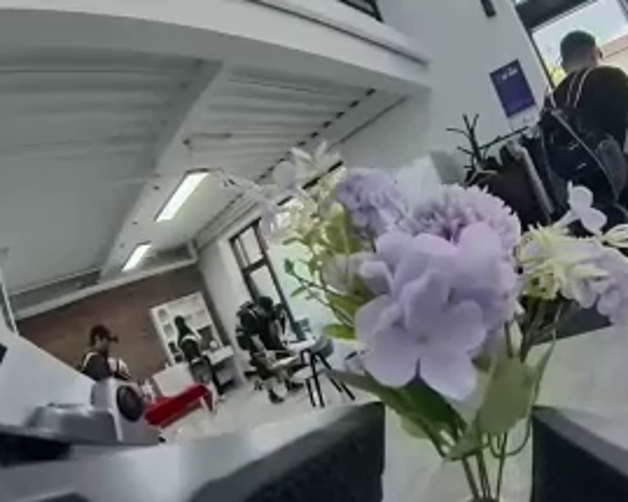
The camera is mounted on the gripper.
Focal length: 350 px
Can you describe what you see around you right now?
I'm in a bright, white-walled room with a sloped-looking ceiling and strip lights, and my view is tilted. Pale purple and cream flowers with green leaves fill the foreground, near the dark gripper jaws. Several people are in the background, along with tables, white shelves against a brown wall and something bright red.
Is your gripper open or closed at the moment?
My gripper is open, with a clear gap between its two dark jaws.
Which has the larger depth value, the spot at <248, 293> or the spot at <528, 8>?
The spot at <248, 293> is further away.
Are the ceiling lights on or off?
They look switched on.
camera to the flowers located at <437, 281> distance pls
0.11 meters.
